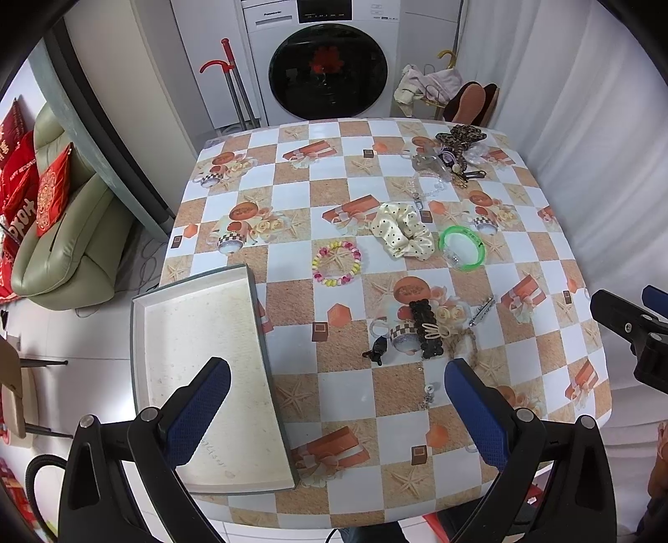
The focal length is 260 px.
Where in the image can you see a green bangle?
(462, 247)

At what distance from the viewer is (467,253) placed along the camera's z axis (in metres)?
0.367

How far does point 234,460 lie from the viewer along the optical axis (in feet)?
0.833

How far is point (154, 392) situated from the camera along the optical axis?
284 mm

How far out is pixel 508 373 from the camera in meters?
0.290

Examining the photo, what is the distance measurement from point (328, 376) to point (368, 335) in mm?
72

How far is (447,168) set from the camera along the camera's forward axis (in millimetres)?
430

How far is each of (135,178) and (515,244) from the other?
4.072 feet

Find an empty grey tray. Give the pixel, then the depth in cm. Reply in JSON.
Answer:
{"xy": [202, 323], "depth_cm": 32.9}

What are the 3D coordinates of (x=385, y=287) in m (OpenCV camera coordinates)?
(0.066, 0.003, 0.347)

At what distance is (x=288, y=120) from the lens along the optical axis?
3.286 feet

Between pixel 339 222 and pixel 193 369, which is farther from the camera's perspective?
pixel 339 222

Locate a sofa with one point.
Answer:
(63,234)

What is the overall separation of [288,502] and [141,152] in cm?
114.1

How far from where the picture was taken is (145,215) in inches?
34.26

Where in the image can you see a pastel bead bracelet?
[336, 263]

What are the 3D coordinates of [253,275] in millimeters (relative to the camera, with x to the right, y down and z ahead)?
(-118, -15, 349)

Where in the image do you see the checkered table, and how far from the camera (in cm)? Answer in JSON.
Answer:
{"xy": [347, 401], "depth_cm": 29.1}

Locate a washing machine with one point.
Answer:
[326,63]

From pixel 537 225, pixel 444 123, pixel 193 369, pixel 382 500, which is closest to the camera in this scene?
pixel 382 500

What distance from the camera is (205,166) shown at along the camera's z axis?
1.525 ft

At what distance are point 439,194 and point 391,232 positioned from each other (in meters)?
0.163

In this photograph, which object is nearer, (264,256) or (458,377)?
(458,377)
